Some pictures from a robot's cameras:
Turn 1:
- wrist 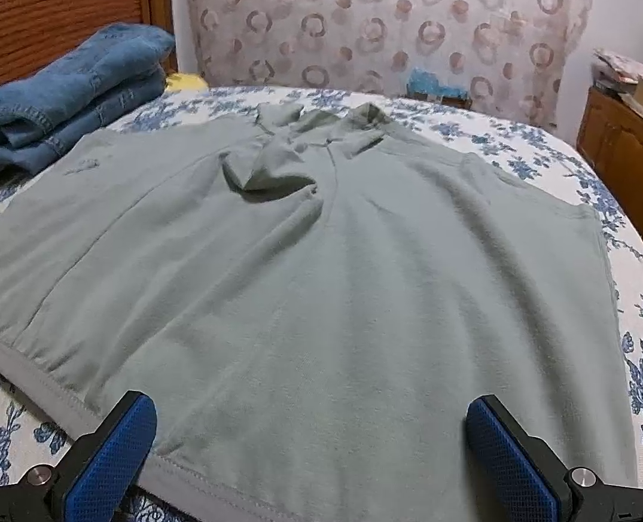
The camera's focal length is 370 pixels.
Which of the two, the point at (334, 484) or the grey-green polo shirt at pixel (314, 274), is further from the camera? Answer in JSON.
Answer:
{"value": "grey-green polo shirt at pixel (314, 274)"}
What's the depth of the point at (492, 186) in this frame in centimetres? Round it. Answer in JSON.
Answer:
{"value_cm": 24}
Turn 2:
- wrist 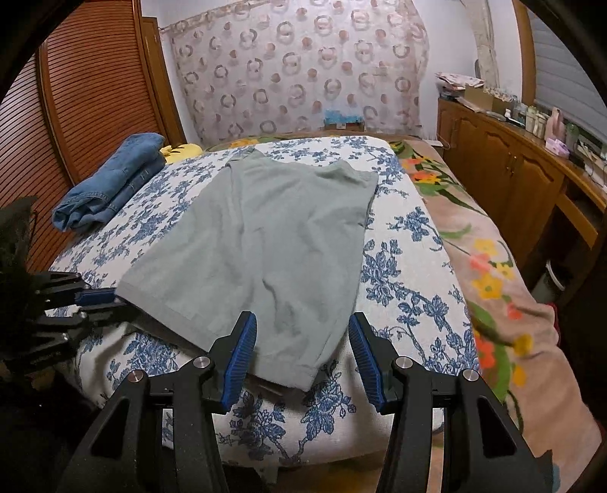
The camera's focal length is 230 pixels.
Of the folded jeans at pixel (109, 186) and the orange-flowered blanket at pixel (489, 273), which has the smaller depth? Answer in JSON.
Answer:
{"value": "folded jeans"}
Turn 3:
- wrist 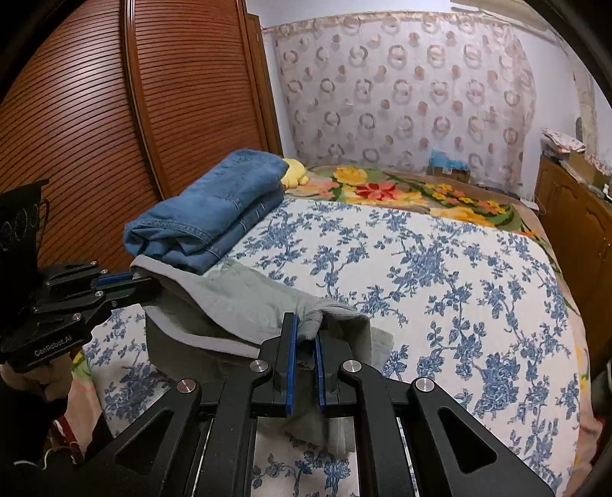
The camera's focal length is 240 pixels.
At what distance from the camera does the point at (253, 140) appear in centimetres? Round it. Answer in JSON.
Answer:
{"value_cm": 109}
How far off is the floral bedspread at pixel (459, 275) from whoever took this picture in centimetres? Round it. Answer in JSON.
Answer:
{"value_cm": 28}
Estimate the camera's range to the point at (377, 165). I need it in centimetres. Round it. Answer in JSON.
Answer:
{"value_cm": 186}
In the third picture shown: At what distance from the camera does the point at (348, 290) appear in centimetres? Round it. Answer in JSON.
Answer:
{"value_cm": 29}
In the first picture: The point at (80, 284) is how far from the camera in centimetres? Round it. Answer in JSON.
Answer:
{"value_cm": 15}
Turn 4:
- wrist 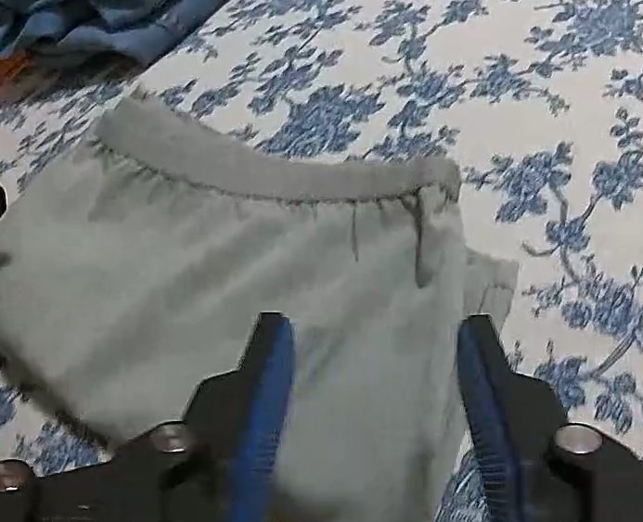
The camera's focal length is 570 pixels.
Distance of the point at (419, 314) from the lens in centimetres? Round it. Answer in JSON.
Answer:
{"value_cm": 19}
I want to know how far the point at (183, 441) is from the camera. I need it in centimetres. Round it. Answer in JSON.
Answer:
{"value_cm": 8}
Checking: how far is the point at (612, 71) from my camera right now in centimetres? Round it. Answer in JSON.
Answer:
{"value_cm": 26}
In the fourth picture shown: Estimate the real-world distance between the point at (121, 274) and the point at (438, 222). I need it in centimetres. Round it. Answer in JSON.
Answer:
{"value_cm": 12}
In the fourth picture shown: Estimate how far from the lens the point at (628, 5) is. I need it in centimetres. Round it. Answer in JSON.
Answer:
{"value_cm": 30}
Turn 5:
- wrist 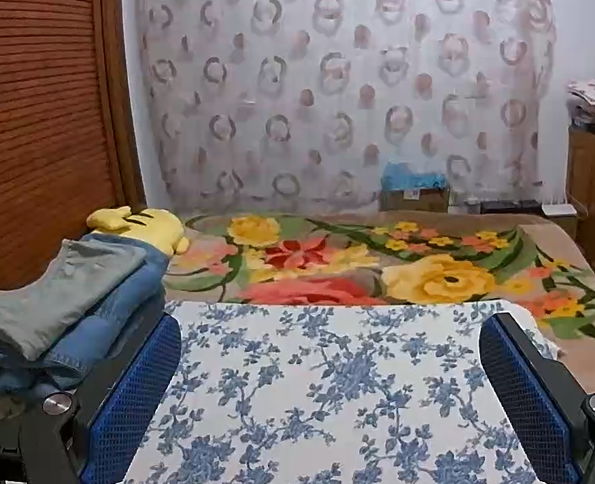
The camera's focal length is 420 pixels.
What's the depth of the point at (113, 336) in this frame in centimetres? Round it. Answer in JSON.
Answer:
{"value_cm": 48}
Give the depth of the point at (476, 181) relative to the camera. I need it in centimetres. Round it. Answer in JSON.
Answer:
{"value_cm": 203}
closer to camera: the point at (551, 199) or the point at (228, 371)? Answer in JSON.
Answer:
{"value": "point at (228, 371)"}
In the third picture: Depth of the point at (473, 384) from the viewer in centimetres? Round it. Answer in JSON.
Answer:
{"value_cm": 17}
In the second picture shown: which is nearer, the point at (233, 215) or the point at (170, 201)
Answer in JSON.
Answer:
{"value": "point at (233, 215)"}
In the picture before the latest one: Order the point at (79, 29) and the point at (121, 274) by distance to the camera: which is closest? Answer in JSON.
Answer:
{"value": "point at (121, 274)"}
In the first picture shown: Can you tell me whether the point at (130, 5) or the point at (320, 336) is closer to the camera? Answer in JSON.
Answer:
{"value": "point at (320, 336)"}
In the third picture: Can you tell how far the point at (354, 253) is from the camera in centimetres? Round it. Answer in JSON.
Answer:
{"value_cm": 35}
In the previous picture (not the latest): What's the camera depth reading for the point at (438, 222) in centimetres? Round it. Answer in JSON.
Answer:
{"value_cm": 21}
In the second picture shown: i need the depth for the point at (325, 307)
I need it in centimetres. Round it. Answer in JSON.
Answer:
{"value_cm": 15}
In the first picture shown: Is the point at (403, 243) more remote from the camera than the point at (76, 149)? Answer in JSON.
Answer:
{"value": false}
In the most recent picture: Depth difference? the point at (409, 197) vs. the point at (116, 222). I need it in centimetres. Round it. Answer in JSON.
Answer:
{"value_cm": 76}
